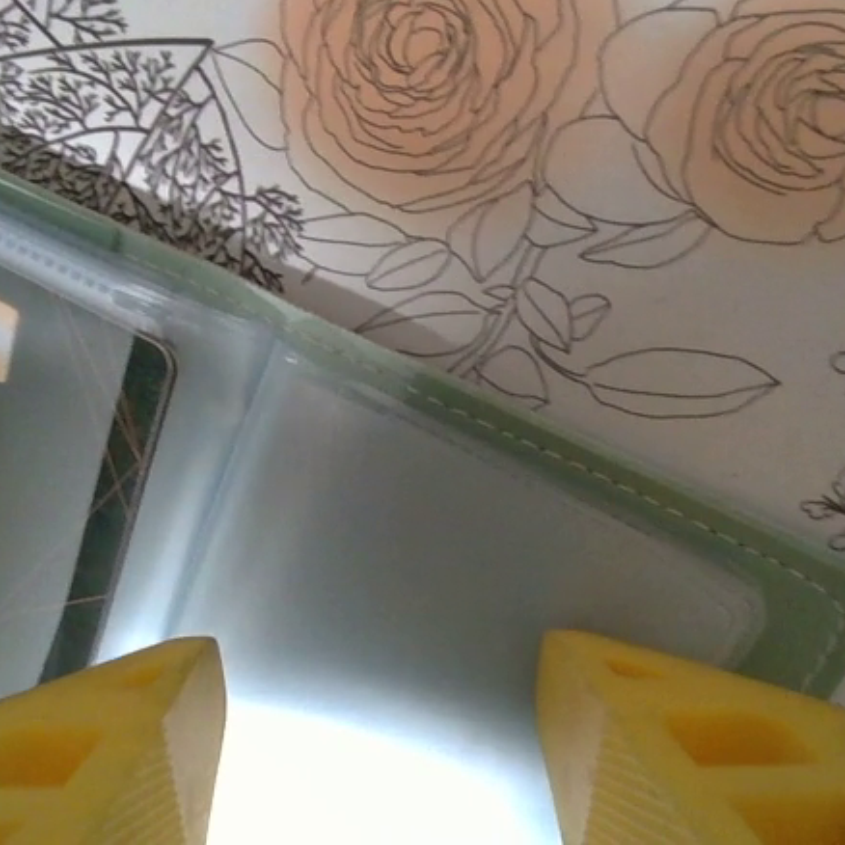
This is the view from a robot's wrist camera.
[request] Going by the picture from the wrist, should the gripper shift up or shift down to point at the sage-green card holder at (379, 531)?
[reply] Up.
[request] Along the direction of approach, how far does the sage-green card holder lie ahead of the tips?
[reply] 0.012 m.
